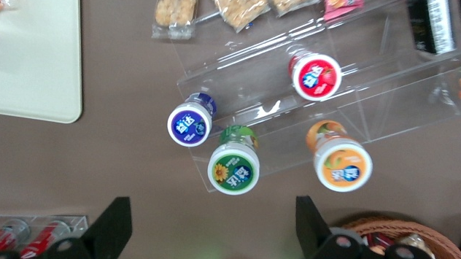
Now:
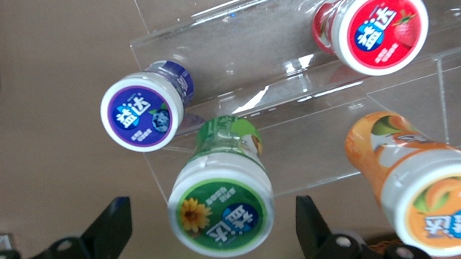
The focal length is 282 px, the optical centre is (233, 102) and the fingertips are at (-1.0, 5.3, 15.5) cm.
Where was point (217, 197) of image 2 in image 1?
[231, 162]
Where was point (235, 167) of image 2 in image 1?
[239, 148]
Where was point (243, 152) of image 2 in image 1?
[245, 143]
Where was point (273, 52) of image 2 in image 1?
[265, 85]
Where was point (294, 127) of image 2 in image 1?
[276, 132]
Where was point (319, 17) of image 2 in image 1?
[290, 65]
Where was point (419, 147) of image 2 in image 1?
[331, 137]
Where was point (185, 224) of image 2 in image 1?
[216, 177]
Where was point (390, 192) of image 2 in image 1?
[315, 160]
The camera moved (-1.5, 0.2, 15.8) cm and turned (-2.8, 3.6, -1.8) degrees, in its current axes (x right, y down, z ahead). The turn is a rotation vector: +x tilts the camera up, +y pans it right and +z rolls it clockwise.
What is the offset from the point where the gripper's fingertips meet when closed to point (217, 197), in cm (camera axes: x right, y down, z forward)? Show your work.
Match in image 1: (231, 162)
Lens distortion: small
Corrected for the turn = (231, 162) rotated by (2.8, -3.6, 1.8) degrees = (212, 147)
Parallax in y = 147 - 197 = -50 px
Pixels from centre = 147 - 102 = 45 px
Depth = (focal length * move down - pixels from centre * move ahead) / parallax = (282 * 0.2 - 45 * 15.8) / (-50) = (56.4 - 711) / (-50) = -654.6 / (-50) = 13.1 cm
Right of the camera = (x - centre x) * depth / focal length = (217 - 233) * 13.1 / 282 = -0.7 cm
Down from the camera = (y - centre y) * depth / focal length = (197 - 102) * 13.1 / 282 = 4.4 cm
Offset = (right, down, depth) - fingertips = (-0.7, 4.4, 13.1) - (-1.0, 5.3, 15.5) = (0.3, -0.9, -2.4) cm
If I closed now, would that point be between the fingertips? maybe
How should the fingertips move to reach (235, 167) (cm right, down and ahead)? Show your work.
Match in image 1: (239, 148)
Lens distortion: small
Corrected for the turn = (239, 148) rotated by (2.8, -3.6, 1.8) degrees = (220, 134)
Parallax in y = 134 - 167 = -33 px
Pixels from centre = 134 - 102 = 32 px
Depth = (focal length * move down - pixels from centre * move ahead) / parallax = (282 * 0.2 - 32 * 15.8) / (-33) = (56.4 - 505.6) / (-33) = -449.2 / (-33) = 13.6 cm
Right of the camera = (x - centre x) * depth / focal length = (235 - 233) * 13.6 / 282 = 0.1 cm
Down from the camera = (y - centre y) * depth / focal length = (167 - 102) * 13.6 / 282 = 3.1 cm
Offset = (right, down, depth) - fingertips = (0.1, 3.1, 13.6) - (-1.0, 5.3, 15.5) = (1.1, -2.2, -1.9) cm
If I closed now, would that point be between the fingertips? no
